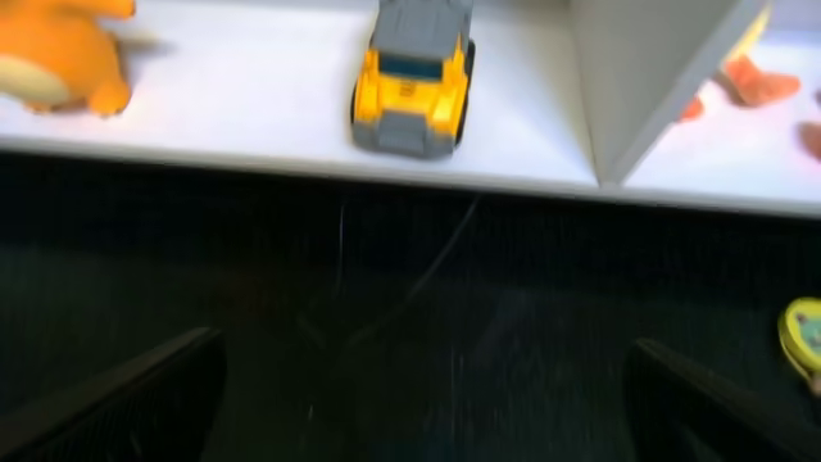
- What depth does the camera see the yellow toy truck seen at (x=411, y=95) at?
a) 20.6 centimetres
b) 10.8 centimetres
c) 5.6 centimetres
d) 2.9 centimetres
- a) 20.6 centimetres
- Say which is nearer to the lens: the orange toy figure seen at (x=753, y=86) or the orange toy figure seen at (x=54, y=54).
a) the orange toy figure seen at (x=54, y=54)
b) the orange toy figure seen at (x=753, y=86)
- a) the orange toy figure seen at (x=54, y=54)
